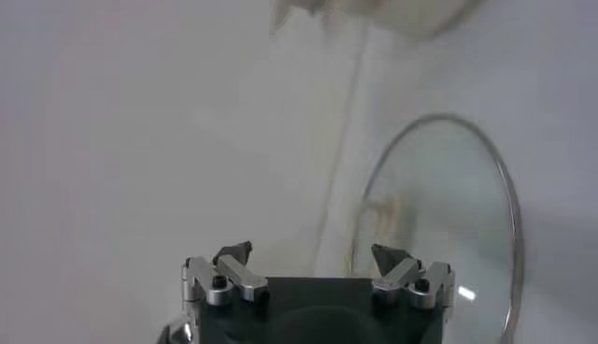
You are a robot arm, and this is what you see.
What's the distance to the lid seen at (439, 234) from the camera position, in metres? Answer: Maybe 0.288 m.
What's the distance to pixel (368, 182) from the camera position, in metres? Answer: Maybe 0.461 m.
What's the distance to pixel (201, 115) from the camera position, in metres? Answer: Maybe 0.622 m.
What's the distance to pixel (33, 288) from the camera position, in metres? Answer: Maybe 0.615 m.
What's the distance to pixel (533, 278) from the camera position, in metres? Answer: Maybe 0.194 m.
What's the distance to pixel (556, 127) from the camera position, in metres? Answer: Maybe 0.197 m.
